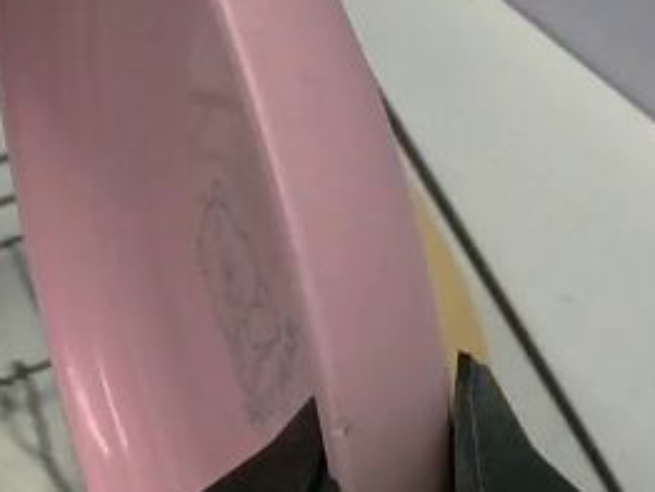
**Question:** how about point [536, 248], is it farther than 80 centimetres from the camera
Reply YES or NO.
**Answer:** NO

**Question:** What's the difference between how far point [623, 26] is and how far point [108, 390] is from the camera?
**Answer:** The extra depth of point [623, 26] over point [108, 390] is 32 centimetres.

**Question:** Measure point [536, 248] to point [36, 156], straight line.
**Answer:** The 3D distance between point [536, 248] and point [36, 156] comes to 35 centimetres.

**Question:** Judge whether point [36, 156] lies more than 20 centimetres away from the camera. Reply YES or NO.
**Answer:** YES

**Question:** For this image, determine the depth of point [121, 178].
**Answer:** Measured from the camera, point [121, 178] is 23 centimetres away.

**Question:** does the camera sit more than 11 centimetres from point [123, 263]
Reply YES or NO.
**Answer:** YES

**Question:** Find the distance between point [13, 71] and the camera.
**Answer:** Measured from the camera, point [13, 71] is 25 centimetres away.

